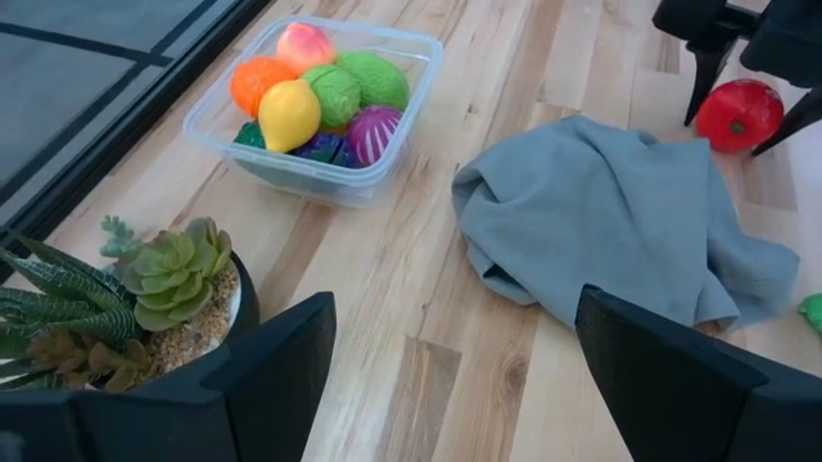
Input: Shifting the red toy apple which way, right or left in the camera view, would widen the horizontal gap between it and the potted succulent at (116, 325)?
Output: right
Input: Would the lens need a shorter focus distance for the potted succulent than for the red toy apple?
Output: yes
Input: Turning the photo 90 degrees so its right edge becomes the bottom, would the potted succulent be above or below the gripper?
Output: above
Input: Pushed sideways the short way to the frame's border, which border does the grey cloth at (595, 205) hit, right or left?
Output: right
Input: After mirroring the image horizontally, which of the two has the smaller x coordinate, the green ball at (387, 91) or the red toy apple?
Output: the red toy apple
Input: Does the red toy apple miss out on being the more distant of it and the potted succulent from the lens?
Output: no
